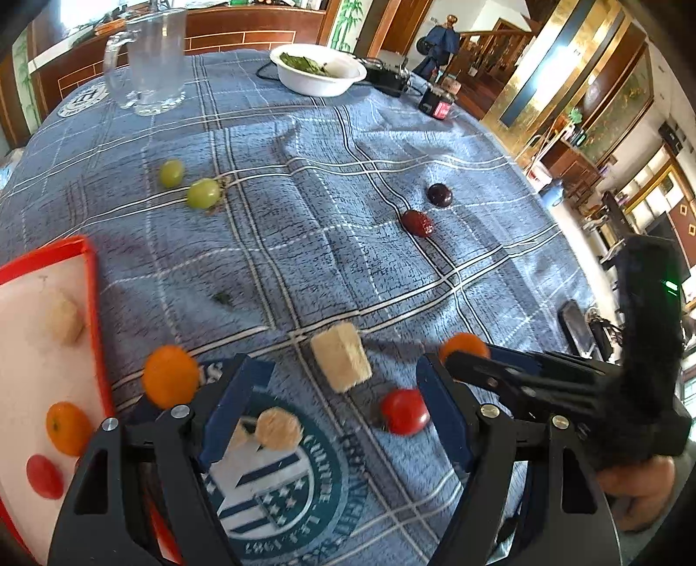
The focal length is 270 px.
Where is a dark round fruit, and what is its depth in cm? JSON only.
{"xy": [440, 195], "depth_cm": 26.8}
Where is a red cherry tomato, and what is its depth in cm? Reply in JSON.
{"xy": [405, 412], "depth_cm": 14.6}
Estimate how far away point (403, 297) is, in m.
0.211
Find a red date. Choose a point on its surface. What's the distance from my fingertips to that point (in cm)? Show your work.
Where the fingertips would meet: pixel (334, 355), depth ≈ 13.1 cm
Red date: pixel (418, 223), depth ≈ 23.9 cm
Forward = object depth − fingertip depth = 23.9 − 13.1 = 10.8 cm
Right of the fingertips ≈ 7.9 cm
Down from the fingertips ≈ -9.3 cm
Straight-line distance = √(forward² + right² + down²) = √(10.8² + 7.9² + (-9.3)²) = 16.3 cm
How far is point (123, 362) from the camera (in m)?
0.129
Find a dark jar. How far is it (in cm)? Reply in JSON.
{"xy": [437, 102], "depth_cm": 39.0}
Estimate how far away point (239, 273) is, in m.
0.175
